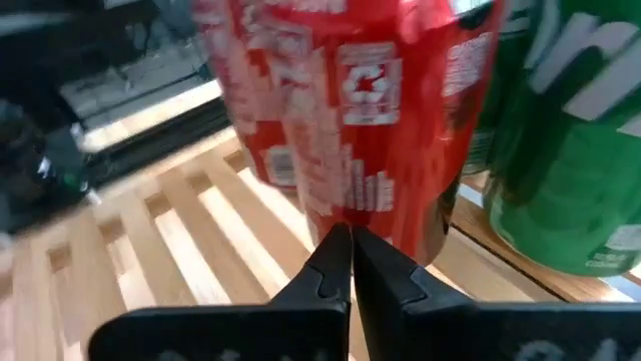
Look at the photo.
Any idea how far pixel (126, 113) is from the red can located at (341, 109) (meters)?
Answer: 2.711 m
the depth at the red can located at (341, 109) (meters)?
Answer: 0.079 m
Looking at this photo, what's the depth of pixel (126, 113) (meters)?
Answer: 2.319 m
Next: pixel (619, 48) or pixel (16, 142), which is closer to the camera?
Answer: pixel (619, 48)
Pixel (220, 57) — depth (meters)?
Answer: 0.134 m
